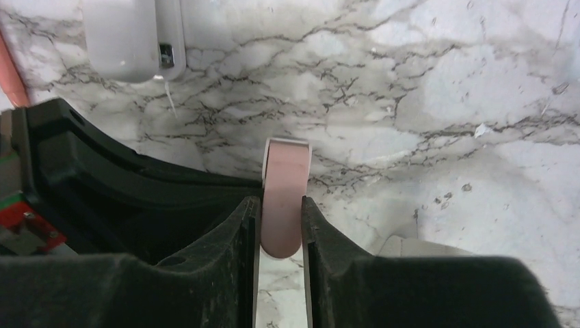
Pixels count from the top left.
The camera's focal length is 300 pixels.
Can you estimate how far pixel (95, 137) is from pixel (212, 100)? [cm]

7.9 centimeters

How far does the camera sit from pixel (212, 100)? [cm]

About 18.8 centimeters.

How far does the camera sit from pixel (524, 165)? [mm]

Maybe 179 millimeters.

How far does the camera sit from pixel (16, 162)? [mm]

Approximately 93 millimeters.

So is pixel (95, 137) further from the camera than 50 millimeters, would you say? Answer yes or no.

Yes.

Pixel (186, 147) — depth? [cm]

That's 20.2 centimeters.

